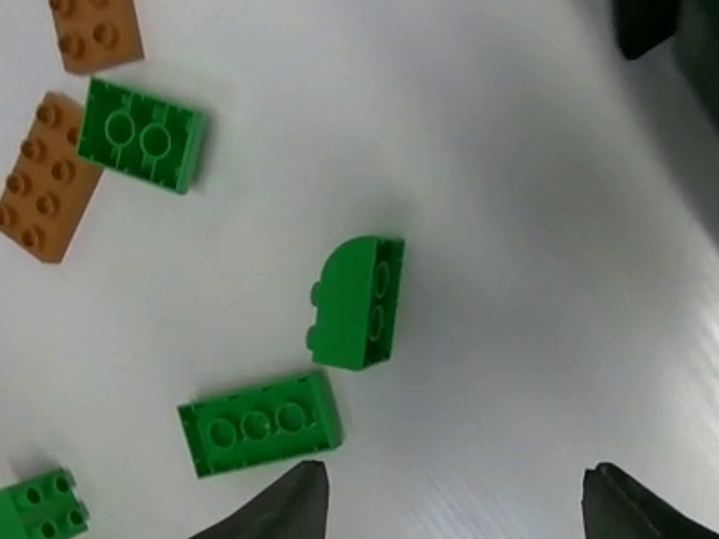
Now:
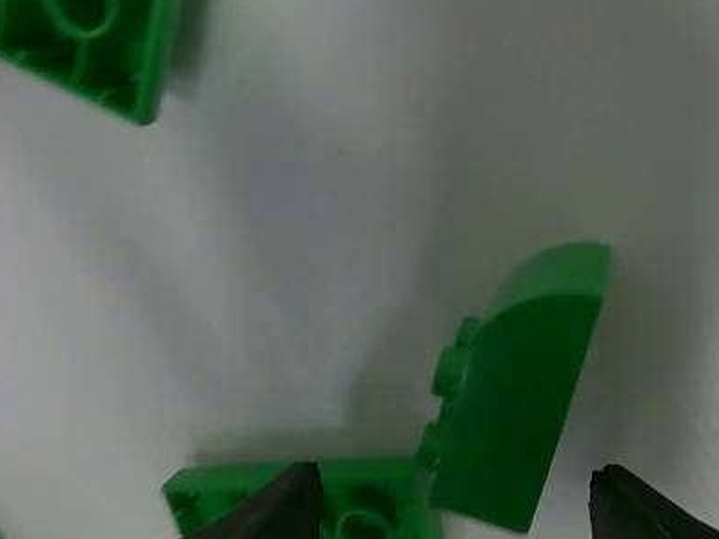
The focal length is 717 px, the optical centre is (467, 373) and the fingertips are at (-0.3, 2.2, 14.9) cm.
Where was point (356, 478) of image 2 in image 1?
[284, 382]
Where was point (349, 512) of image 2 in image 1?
[281, 406]
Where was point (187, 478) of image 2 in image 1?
[190, 401]
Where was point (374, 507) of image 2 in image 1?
[296, 400]
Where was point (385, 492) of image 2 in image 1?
[300, 391]
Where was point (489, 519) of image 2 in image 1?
[343, 366]
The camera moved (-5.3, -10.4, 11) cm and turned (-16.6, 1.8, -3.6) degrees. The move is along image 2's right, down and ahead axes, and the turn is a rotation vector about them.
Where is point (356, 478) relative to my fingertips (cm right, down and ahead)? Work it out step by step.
Match in image 1: (284, 382)
Lens distortion: small
Without the rotation = (284, 382) rotated by (16.6, -1.8, 3.6) degrees = (258, 155)
Parallax in y = 155 - 478 = -323 px
Pixels from centre = 155 - 373 = -218 px
Depth = (focal length * move down - pixels from centre * move ahead) / parallax = (717 * (-10.4) - (-218) * 11) / (-323) = (-7456.8 - (-2398)) / (-323) = -5058.8 / (-323) = 15.7 cm
Right of the camera = (x - centre x) * depth / focal length = (356 - 467) * 15.7 / 717 = -2.4 cm
Down from the camera = (y - centre y) * depth / focal length = (478 - 373) * 15.7 / 717 = 2.3 cm
From the fingertips = (right, down, depth) - fingertips = (-2.4, 2.3, 15.7) - (-0.3, 2.2, 14.9) = (-2.1, 0.1, 0.8) cm
Would the fingertips close on that exact spot? maybe
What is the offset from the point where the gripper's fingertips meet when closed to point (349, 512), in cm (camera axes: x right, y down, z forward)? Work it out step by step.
Match in image 1: (281, 406)
Lens distortion: small
Without the rotation = (281, 406) rotated by (16.6, -1.8, 3.6) degrees = (255, 181)
Parallax in y = 181 - 512 = -331 px
Pixels from centre = 181 - 373 = -192 px
Depth = (focal length * move down - pixels from centre * move ahead) / parallax = (717 * (-10.4) - (-192) * 11) / (-331) = (-7456.8 - (-2112)) / (-331) = -5344.8 / (-331) = 16.1 cm
Right of the camera = (x - centre x) * depth / focal length = (349 - 467) * 16.1 / 717 = -2.6 cm
Down from the camera = (y - centre y) * depth / focal length = (512 - 373) * 16.1 / 717 = 3.1 cm
From the fingertips = (right, down, depth) - fingertips = (-2.6, 3.1, 16.1) - (-0.3, 2.2, 14.9) = (-2.3, 0.9, 1.2) cm
Would the fingertips close on that exact spot? maybe
